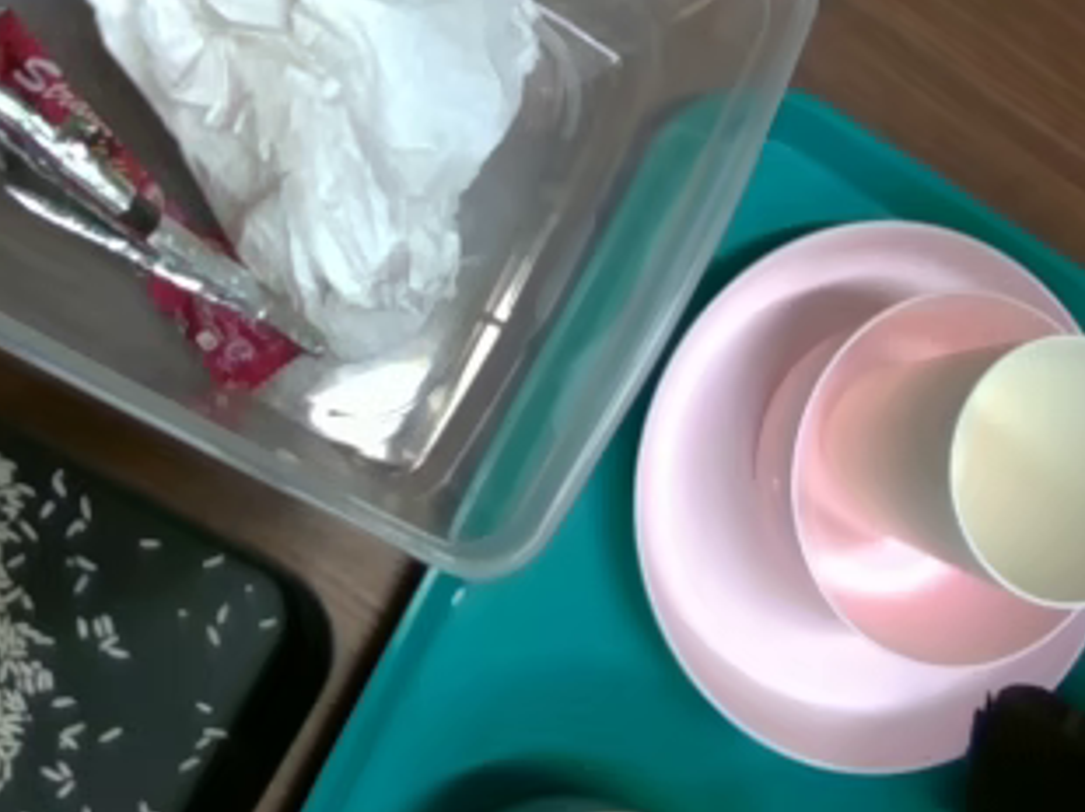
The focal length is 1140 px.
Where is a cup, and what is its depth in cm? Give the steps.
Location: (1006, 453)
Opposite edges: (1004, 344), (1004, 586)
Size in the image = 586 - 344 = 242 px
True size ≈ 6.7 cm
Distance from the camera = focal length · true size / size in the image = 1140 · 6.7 / 242 = 31.6 cm
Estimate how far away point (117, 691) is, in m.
0.351
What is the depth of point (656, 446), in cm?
37.2
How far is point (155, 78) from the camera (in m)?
0.320
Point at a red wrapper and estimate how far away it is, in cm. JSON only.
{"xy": [243, 348], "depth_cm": 34.3}
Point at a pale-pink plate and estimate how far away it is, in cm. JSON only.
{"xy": [852, 708], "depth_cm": 39.5}
